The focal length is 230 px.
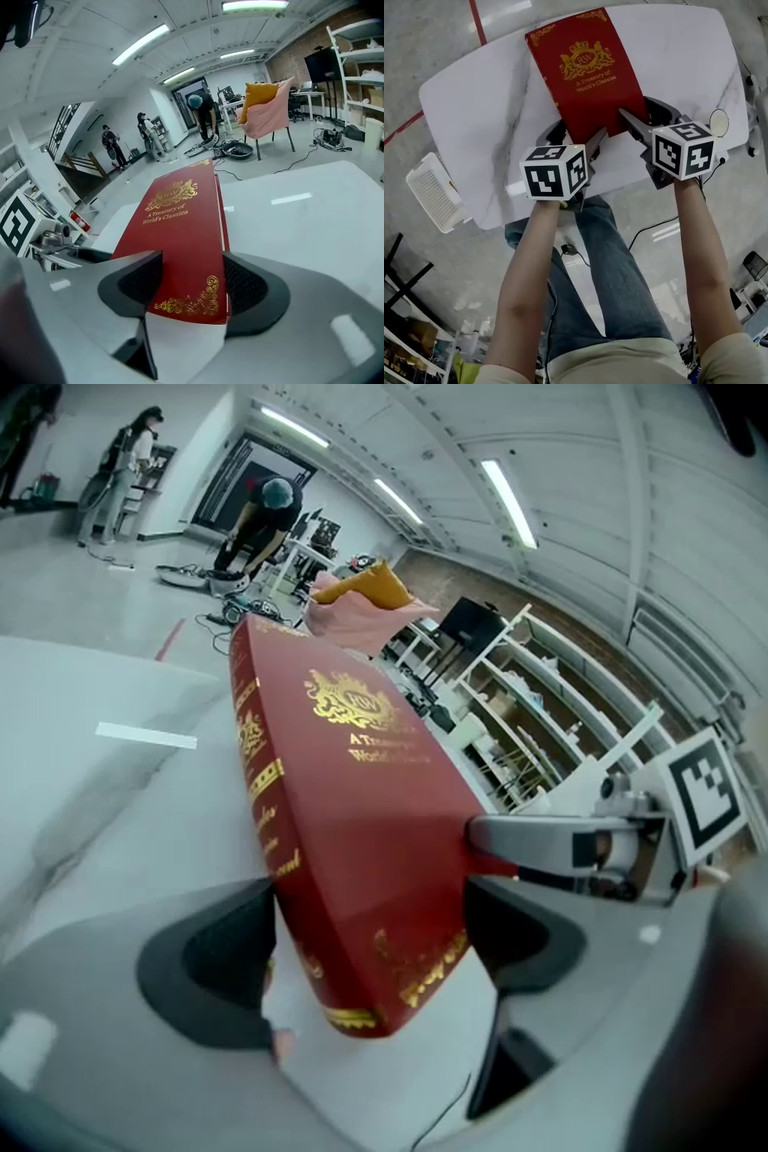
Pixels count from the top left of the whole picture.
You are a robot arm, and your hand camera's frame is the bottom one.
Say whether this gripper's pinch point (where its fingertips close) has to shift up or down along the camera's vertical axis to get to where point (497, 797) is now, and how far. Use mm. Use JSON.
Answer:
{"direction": "down", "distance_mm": 285}

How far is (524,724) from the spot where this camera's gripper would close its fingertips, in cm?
334.8

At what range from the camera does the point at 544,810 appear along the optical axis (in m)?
0.753

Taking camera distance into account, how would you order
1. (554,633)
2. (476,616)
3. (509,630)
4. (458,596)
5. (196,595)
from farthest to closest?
(458,596) → (476,616) → (509,630) → (554,633) → (196,595)

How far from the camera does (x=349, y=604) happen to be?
1.120 meters

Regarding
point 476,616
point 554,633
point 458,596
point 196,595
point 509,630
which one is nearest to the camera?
point 196,595

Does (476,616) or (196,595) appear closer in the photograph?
(196,595)

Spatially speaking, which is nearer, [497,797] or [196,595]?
[196,595]

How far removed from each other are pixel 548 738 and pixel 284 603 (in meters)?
3.743

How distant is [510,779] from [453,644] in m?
2.470

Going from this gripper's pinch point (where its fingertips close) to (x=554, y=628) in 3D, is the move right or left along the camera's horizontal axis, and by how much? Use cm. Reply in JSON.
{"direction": "right", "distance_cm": 258.7}

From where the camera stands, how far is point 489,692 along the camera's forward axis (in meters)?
3.216

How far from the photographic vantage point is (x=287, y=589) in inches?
112.69

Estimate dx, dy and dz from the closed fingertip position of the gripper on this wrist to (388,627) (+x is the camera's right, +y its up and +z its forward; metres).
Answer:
(0.032, 0.988, 1.259)

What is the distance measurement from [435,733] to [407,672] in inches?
75.14

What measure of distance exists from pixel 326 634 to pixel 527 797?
8.673 ft

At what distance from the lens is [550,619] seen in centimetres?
269.9

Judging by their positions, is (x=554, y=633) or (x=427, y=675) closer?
(x=554, y=633)

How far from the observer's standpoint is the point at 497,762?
269.0 cm

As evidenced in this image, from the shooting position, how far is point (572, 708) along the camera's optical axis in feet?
8.103

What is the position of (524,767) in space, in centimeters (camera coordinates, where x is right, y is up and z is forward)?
(174.6, 1.2, 259.5)

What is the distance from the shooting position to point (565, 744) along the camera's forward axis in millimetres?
2373

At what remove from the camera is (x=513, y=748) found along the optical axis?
2.740m

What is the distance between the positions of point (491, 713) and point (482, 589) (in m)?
2.823

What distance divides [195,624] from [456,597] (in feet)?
14.981

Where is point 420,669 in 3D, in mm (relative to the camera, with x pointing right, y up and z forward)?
(700, 1842, 4040)

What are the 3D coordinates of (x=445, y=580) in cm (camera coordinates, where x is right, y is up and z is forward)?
(136.2, 394.6, 394.0)
